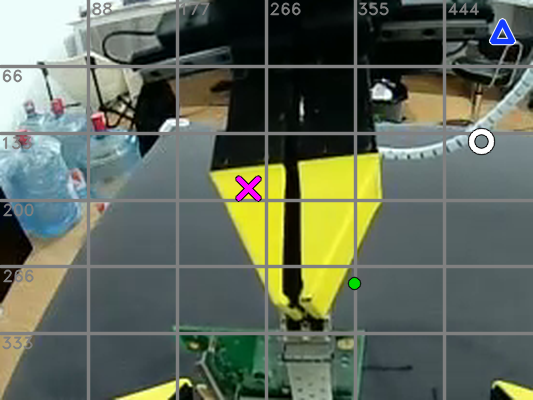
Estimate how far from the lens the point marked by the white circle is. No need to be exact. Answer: 49 centimeters
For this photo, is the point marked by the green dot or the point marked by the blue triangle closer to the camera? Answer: the point marked by the green dot
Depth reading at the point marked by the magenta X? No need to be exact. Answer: 11 centimeters
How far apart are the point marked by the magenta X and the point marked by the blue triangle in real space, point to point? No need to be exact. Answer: 265 centimeters
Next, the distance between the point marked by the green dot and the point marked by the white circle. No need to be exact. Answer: 31 centimeters
